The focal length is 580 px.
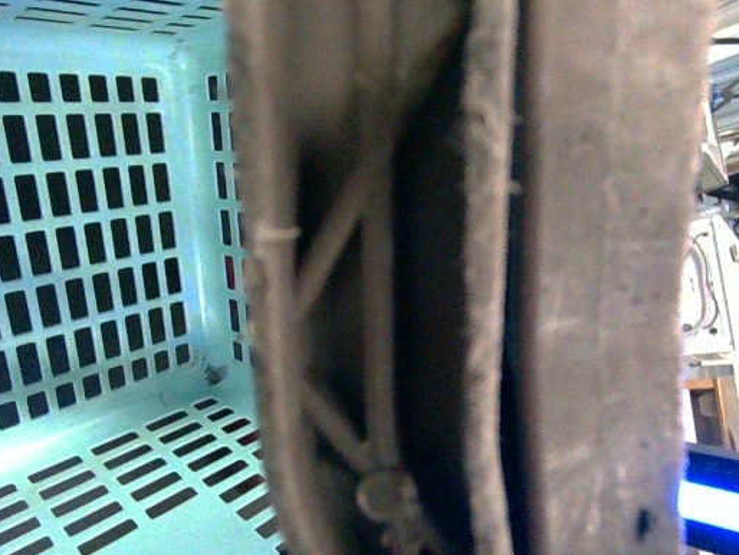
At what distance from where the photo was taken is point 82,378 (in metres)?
0.32

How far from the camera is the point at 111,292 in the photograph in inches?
12.43

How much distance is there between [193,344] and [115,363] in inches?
1.81

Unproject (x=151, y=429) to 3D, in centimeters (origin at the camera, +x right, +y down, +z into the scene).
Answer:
(-12.3, 8.6, 33.0)

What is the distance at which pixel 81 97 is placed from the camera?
0.29 meters

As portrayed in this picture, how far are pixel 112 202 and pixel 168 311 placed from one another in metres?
0.07

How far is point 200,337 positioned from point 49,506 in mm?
119

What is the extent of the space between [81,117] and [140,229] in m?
0.06

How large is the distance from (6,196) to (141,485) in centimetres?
15.2

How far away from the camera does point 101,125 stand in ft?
0.97

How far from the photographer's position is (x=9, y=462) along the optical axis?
0.29 meters

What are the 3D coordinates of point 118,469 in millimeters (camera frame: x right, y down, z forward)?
(-129, 99, 299)

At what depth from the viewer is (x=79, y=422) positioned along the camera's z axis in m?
0.32

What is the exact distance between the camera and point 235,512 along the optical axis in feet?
0.87

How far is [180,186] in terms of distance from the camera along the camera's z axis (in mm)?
329

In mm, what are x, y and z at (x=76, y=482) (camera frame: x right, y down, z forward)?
(-146, 102, 290)

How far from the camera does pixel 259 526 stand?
256 mm

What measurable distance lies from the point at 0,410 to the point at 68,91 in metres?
0.16
